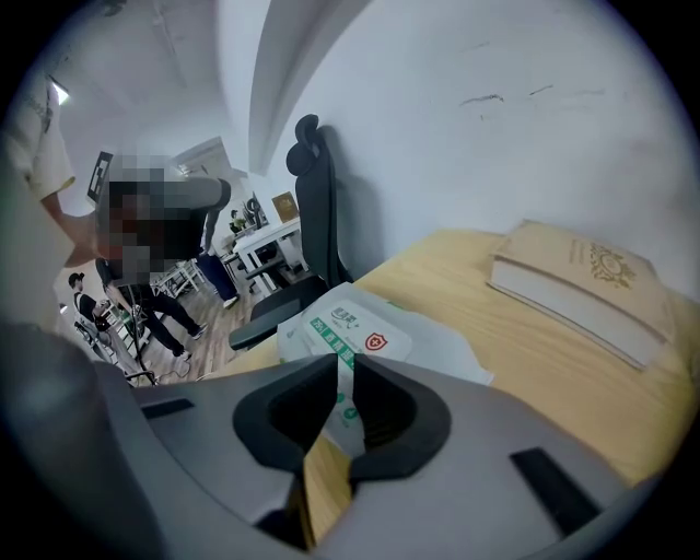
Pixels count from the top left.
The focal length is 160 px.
Q: How far from the camera would you say the point at (x=353, y=325) is?
A: 14.4 cm
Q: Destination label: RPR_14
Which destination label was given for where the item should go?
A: The destination label is RPR_14.
Q: The point at (x=210, y=347): less than 300 cm from camera? True or false?
A: true
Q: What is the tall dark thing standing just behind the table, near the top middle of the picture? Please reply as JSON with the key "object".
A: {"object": "office chair"}
Q: How long would a straight line from the point at (x=255, y=302) to the point at (x=353, y=325) be?
A: 220.9 cm
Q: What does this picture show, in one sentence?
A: A gripper is held over a white and green soft pack on a wooden table, with a thick box or book nearby and people in the room behind.
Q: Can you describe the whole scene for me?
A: A wide, fisheye view looks past the dark jaws of a gripper onto a light wooden table against a pale wall. A black office chair stands beside the table. On the left, the room opens up to show several people, a wooden-looking floor and more furniture.
